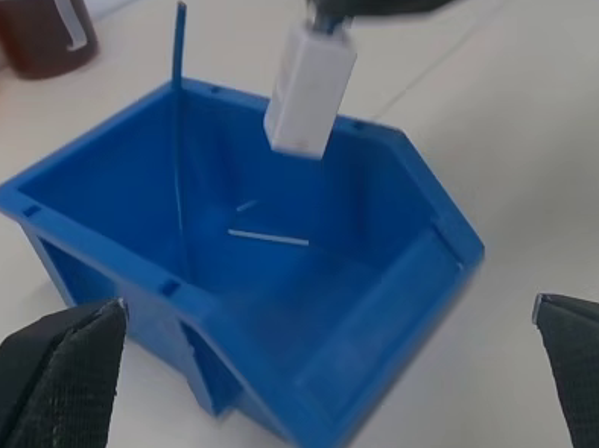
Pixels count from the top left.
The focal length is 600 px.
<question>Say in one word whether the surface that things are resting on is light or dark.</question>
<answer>Light</answer>
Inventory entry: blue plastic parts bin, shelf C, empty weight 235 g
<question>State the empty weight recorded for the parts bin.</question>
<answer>235 g</answer>
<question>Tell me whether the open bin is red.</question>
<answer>No, the open bin is blue.</answer>
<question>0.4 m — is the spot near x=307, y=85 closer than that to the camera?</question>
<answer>yes</answer>
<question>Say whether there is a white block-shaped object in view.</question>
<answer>Yes, a white block-shaped object is in view near the top.</answer>
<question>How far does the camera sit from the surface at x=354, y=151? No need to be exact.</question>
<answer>0.25 m</answer>
